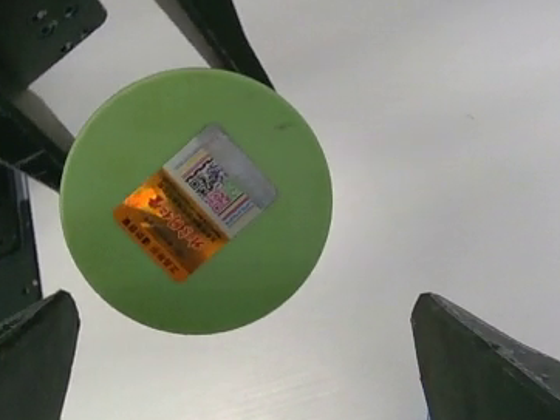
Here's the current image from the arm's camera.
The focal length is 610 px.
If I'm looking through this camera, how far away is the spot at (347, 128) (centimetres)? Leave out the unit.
50.1

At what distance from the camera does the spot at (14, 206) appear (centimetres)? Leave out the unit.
53.8

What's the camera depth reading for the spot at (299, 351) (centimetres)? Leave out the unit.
44.8

